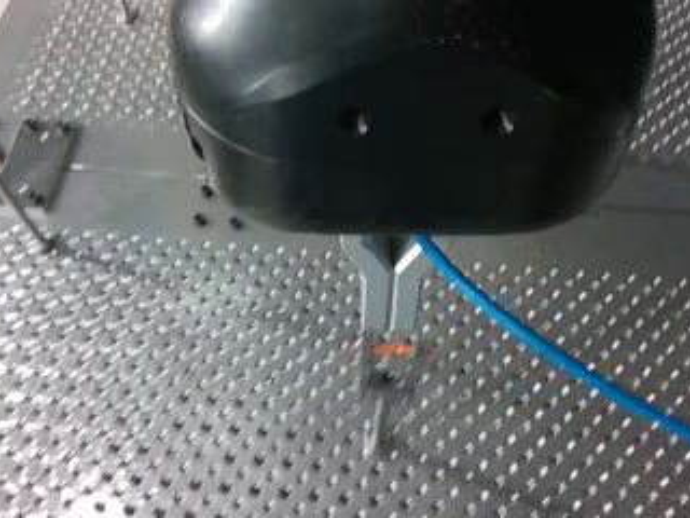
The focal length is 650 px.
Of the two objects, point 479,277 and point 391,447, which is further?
point 479,277

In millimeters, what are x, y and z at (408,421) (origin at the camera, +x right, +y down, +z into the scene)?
(45, 114, 458)

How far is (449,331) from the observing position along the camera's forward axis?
49.7 centimetres

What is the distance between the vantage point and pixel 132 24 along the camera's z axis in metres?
0.677

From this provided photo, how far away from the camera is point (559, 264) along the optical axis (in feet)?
1.730

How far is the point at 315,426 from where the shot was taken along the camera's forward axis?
0.456 metres

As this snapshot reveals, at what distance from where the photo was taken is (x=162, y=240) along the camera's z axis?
53.9cm

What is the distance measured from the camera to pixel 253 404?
18.29 inches

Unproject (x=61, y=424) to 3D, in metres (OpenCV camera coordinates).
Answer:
(-0.199, 0.116, 0.457)

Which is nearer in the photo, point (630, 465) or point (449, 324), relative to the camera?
point (630, 465)

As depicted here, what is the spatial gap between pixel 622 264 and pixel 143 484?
1.297 ft

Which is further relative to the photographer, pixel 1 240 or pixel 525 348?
pixel 1 240

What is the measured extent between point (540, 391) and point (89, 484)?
31.7cm

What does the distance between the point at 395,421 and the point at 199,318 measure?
0.551 feet

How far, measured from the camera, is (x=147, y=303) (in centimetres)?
50.8

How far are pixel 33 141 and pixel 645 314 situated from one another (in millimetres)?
536

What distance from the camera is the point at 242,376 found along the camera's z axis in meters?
0.476
